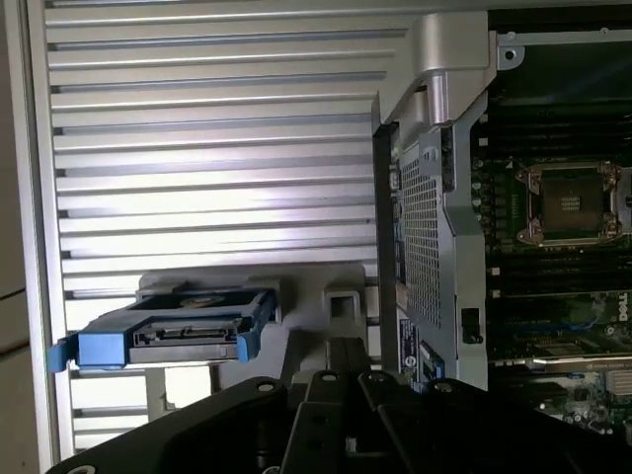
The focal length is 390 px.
At what distance from the camera does the surface at (501,29) appear? A rough figure will do.
Answer:
~204 mm.
Looking at this photo, what's the depth of the surface at (213,351)? A rough figure will do.
Answer:
~227 mm.
Which is closer to the camera if you compare the surface at (448,226) and the surface at (500,196)?
Answer:
The surface at (448,226).
Of the two, the surface at (585,251) and the surface at (480,233), which is closest to the camera?
Answer:
The surface at (480,233).
How far would I have to move to get from the surface at (513,213) to the surface at (448,226) in a straight line? A rough figure will do.
Answer:
~180 mm.
Find out if the surface at (513,213) is farther than 600 mm from the camera
Write 1 for yes and 0 for no.
Answer:
0
I need the actual distance from the surface at (213,351) to the surface at (480,233), not the on-screen one. A rough figure will do.
Answer:
~164 mm.
